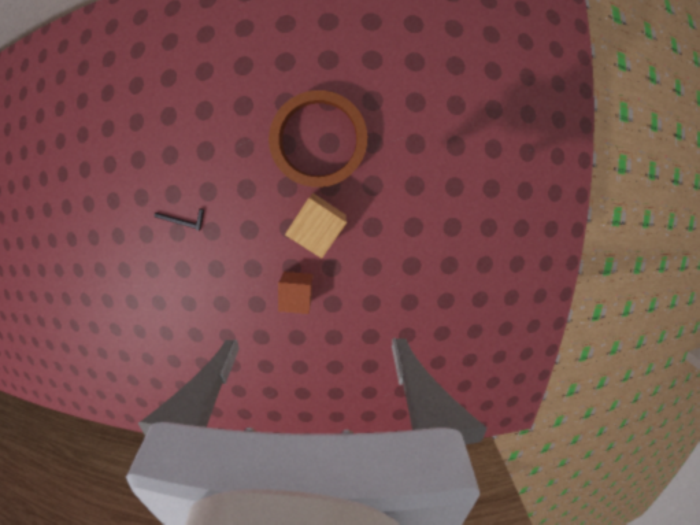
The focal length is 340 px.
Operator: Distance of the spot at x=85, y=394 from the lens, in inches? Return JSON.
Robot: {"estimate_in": 17.3}
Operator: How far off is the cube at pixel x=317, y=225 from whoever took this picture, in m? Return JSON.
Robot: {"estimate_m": 0.318}
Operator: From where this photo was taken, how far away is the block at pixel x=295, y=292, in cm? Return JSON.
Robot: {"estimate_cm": 34.8}
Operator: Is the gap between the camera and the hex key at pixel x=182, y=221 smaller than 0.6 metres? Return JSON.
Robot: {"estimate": true}
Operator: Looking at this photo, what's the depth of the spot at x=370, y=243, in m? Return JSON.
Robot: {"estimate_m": 0.368}
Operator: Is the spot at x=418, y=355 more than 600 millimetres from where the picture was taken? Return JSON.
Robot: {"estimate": false}
